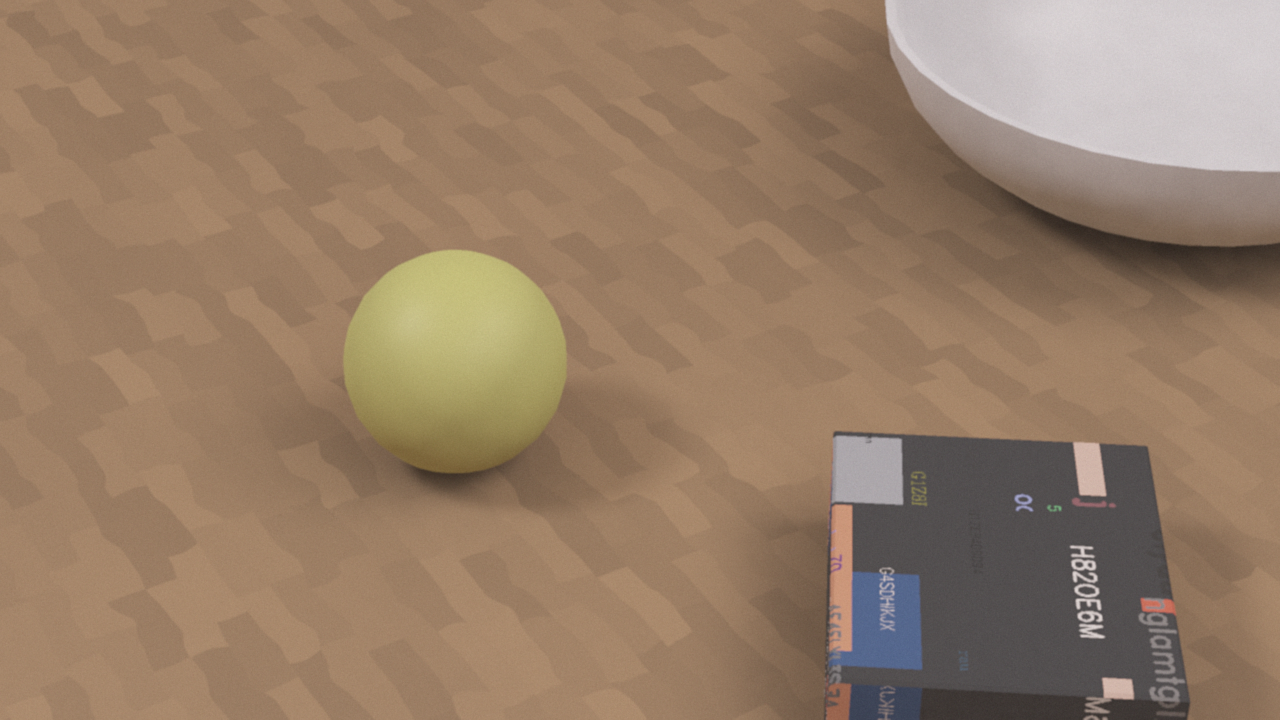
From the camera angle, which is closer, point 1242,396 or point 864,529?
point 864,529

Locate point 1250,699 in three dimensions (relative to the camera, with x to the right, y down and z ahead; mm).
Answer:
(140, 78, 549)

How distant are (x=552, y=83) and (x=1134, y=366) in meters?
0.23

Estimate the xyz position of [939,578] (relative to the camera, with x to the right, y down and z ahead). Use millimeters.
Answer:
(67, 49, 540)

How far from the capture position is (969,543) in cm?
55.1

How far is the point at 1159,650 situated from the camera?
0.52 meters

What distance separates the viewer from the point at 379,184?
29.25 inches

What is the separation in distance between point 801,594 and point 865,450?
0.04 metres

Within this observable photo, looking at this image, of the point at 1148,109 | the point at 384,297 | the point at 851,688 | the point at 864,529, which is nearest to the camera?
the point at 851,688

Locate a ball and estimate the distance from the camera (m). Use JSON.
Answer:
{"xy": [455, 361], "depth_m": 0.583}

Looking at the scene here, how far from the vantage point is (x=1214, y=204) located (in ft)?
2.15

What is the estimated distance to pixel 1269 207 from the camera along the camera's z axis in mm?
657

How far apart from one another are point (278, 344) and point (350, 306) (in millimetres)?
27

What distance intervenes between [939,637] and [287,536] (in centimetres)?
17.1

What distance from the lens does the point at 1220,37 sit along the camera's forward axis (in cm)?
79.6

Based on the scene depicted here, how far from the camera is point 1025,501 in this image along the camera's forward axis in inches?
22.20

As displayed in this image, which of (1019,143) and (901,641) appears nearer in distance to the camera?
(901,641)

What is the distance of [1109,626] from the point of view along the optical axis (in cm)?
52.7
